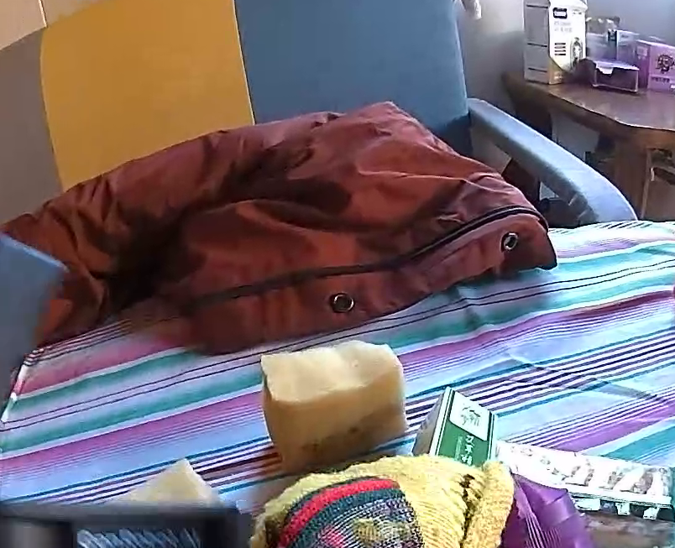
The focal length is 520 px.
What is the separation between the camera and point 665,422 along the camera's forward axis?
233 millimetres

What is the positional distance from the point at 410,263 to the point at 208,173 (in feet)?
0.545

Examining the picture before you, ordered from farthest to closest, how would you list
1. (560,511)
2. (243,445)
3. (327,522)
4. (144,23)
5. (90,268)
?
(144,23)
(90,268)
(243,445)
(560,511)
(327,522)

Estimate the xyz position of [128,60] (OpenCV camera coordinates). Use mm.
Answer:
(-358, -394, 800)

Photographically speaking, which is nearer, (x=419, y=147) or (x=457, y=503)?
(x=457, y=503)

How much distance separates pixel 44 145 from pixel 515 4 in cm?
95.4

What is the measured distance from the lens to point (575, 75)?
0.972 m

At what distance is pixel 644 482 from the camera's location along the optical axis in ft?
0.607

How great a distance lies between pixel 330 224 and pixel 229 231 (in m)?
0.070

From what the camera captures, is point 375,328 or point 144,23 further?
point 144,23

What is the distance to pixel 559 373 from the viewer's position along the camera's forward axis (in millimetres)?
277

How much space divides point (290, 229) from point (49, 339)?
219 mm

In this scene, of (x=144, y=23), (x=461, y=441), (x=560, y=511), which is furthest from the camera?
(x=144, y=23)

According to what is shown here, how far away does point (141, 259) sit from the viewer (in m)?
0.400

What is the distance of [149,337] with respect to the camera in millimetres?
366

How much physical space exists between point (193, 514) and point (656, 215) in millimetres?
1002

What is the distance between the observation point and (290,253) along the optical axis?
35.2 centimetres

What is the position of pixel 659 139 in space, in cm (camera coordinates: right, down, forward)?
(47.2, -23.9, 66.4)

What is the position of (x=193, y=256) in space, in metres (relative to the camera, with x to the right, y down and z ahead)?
(-0.102, -0.016, 0.362)

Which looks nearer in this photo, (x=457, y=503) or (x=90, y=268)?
(x=457, y=503)

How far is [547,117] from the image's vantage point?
1.073m

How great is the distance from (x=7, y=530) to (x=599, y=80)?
1140 mm

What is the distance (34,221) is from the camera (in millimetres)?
356
